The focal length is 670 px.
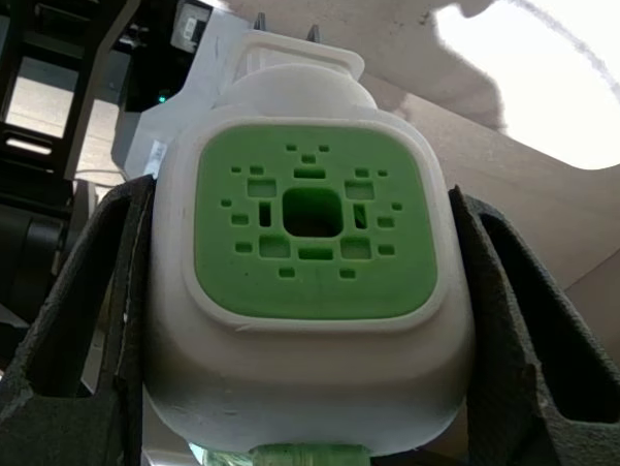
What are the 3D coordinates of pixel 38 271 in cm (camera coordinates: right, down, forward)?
(-16.1, 2.2, 38.1)

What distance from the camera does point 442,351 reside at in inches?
3.60

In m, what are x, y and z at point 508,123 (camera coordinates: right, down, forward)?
(0.071, -0.040, 0.247)

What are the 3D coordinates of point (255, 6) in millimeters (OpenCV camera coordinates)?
(-17, -72, 209)

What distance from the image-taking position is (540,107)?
24.1 centimetres

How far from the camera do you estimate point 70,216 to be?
0.459 m

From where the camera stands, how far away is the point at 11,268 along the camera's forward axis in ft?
1.228

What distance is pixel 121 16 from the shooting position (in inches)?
30.03

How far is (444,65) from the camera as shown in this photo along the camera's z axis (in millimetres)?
226

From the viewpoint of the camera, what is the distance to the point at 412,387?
0.293 ft

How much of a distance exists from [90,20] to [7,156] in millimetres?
189

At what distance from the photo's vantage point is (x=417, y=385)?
89 mm

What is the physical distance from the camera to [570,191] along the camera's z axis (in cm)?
141.3
